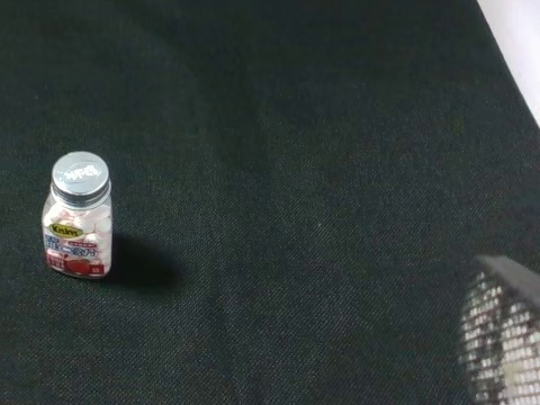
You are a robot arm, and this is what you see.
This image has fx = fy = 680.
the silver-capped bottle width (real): 3.9 centimetres
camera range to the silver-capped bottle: 37.7 centimetres
